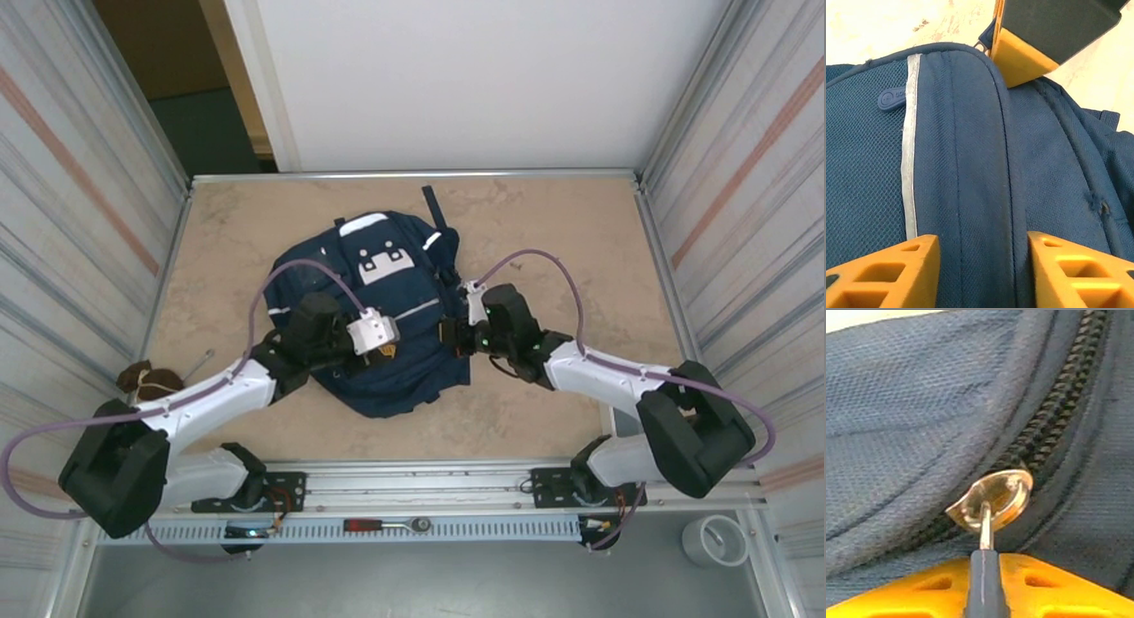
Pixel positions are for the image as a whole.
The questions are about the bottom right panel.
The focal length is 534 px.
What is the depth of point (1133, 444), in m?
0.096
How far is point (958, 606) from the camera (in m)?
0.072
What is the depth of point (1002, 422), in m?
0.079
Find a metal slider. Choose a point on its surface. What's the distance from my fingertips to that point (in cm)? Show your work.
Where the fingertips would meet: at (990, 582), depth ≈ 9.4 cm
Metal slider: at (991, 499), depth ≈ 8.3 cm
Forward = object depth - fingertip depth = 8.3 - 9.4 = -1.1 cm
Right of the fingertips ≈ 0.0 cm
Down from the fingertips ≈ -1.7 cm
Total distance = sqrt(forward^2 + right^2 + down^2) = sqrt((-1.1)^2 + 0.0^2 + (-1.7)^2) = 2.0 cm
